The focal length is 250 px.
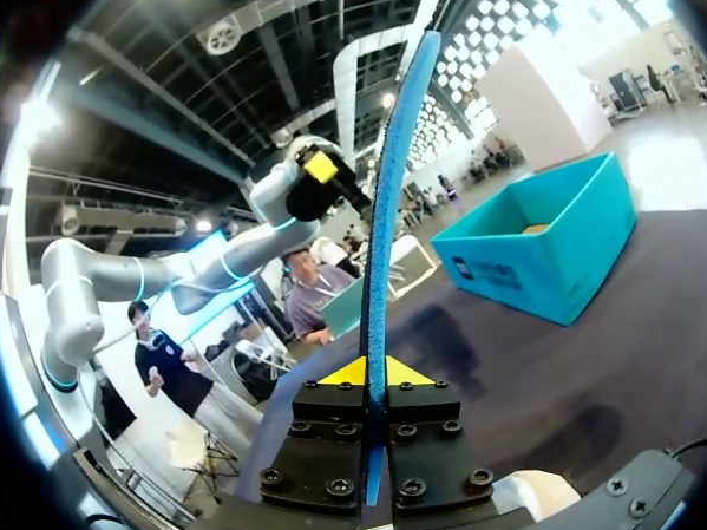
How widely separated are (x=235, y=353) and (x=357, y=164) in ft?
22.669

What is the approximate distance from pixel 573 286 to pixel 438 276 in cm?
52.6

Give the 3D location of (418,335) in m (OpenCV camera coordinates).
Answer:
(0.136, 0.152, 0.503)

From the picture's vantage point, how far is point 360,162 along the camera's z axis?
788.0 centimetres

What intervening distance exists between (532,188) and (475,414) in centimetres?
53.5

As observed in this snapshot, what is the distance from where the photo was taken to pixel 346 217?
6.764 m

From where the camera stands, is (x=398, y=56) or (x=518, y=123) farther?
(x=398, y=56)

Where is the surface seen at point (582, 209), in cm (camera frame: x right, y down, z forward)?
(28.7, -7.3, 20.9)

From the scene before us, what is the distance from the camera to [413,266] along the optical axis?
7.157 feet

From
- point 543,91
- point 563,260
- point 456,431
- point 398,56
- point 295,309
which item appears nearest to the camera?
point 456,431

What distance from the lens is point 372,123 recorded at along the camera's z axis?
746.4 cm

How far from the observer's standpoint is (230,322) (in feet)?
12.643

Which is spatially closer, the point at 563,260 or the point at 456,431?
the point at 456,431

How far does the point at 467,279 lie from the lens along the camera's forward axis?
48.6 centimetres

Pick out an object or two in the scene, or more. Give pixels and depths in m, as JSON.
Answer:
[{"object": "insole", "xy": [391, 213], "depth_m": 0.078}]

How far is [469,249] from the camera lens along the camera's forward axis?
1.315ft

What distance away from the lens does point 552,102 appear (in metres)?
3.017

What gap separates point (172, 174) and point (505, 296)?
6.535 metres
